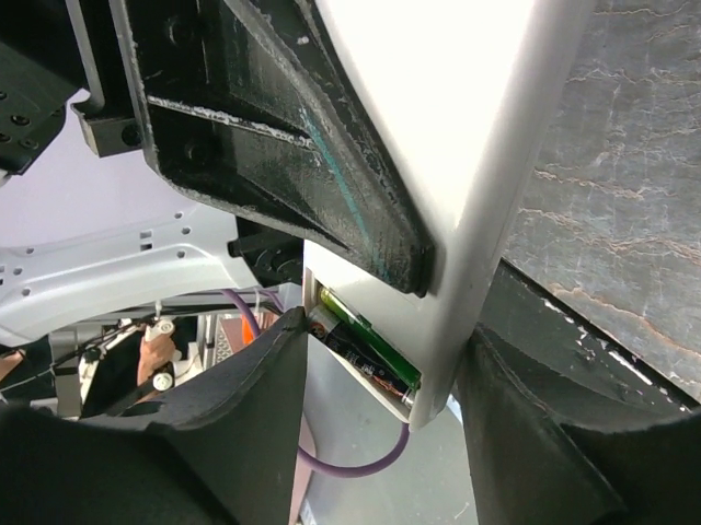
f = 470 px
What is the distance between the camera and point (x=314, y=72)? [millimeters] approximately 94 mm
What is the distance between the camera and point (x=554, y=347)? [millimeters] approximately 281 mm
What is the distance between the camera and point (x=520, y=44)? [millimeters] approximately 66 mm
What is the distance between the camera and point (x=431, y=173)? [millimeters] approximately 89 mm
